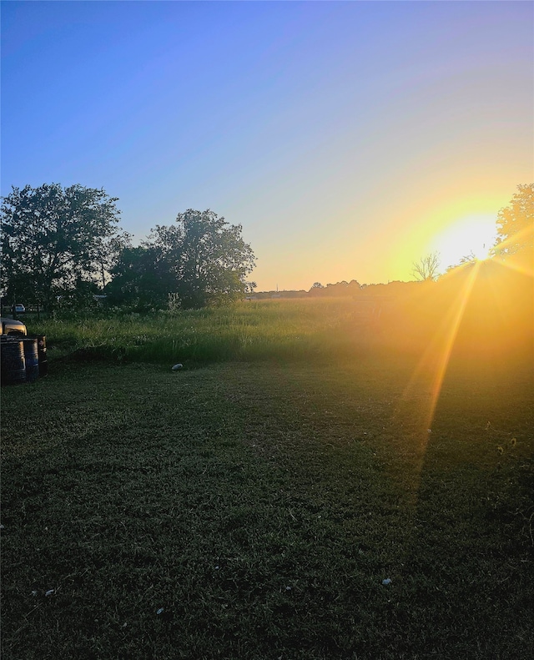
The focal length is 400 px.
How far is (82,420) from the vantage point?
165 inches

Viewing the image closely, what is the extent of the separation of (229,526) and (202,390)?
3.19 m

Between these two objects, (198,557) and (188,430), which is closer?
(198,557)

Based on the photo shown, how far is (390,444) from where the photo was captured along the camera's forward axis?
11.3ft

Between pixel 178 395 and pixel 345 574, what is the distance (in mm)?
3568

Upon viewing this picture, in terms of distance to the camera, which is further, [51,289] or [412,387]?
[51,289]

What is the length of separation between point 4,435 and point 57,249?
18480 millimetres

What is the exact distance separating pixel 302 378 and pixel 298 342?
6.83ft

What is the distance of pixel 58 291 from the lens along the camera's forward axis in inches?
799

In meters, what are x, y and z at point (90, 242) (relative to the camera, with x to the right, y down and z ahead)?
(-9.07, -4.50, 20.67)

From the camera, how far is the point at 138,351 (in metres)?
7.97

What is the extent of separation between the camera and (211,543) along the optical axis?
6.95 ft

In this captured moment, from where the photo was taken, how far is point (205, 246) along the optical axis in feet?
82.2

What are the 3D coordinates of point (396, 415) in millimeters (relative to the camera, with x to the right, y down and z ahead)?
(1345, 882, 4168)

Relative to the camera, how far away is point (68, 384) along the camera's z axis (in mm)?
6023

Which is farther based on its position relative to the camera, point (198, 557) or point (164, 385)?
point (164, 385)

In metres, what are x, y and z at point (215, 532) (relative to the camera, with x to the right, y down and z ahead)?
(-0.28, 1.11, 2.21)

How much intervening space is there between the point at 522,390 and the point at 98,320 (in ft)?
41.7

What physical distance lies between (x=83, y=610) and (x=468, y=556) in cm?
181

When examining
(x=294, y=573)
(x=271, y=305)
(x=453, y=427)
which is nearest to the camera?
(x=294, y=573)

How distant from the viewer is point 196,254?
24.9 m

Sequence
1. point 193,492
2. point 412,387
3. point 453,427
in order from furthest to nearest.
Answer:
point 412,387, point 453,427, point 193,492

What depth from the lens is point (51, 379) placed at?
6.45 metres
